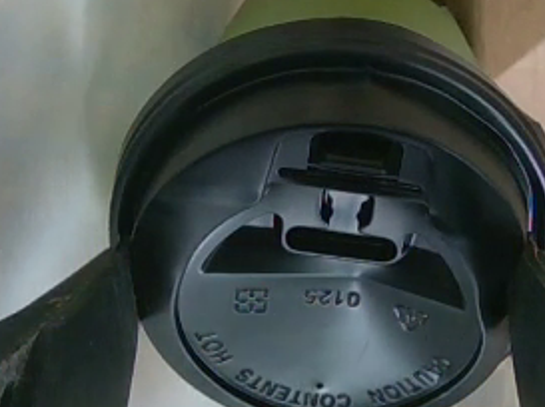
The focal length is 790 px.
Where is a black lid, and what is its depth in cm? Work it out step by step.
Position in the image: (328, 204)
Edge pixels: (132, 133), (502, 303)
Size in the image = √((502 − 132)² + (303 − 133)²) = 407 px
True size ≈ 7.1 cm
Distance from the camera = focal length × true size / size in the image = 790 × 7.1 / 407 = 13.8 cm
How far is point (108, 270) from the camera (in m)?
0.13
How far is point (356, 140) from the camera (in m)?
0.13
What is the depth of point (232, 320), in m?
0.14
